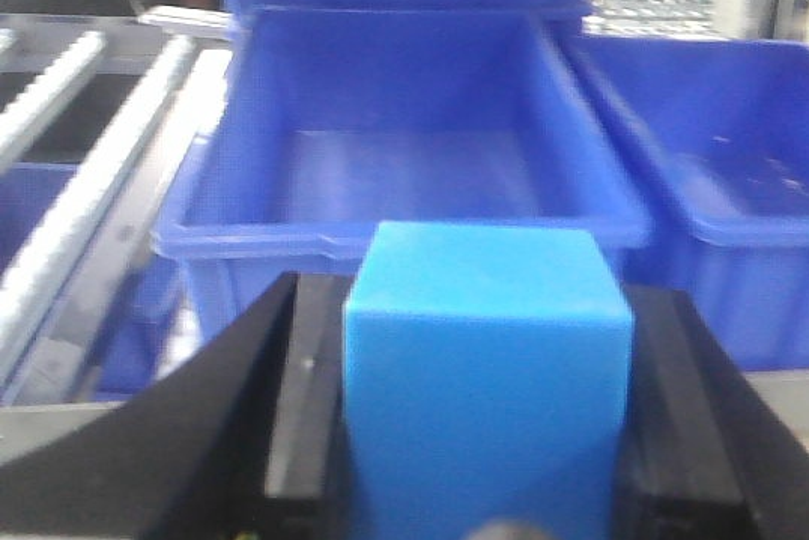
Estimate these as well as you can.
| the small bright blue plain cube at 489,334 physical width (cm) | 4 |
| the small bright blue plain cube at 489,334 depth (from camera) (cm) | 9 |
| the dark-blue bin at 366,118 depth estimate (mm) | 960 |
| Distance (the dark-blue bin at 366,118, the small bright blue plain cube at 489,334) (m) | 0.88 |
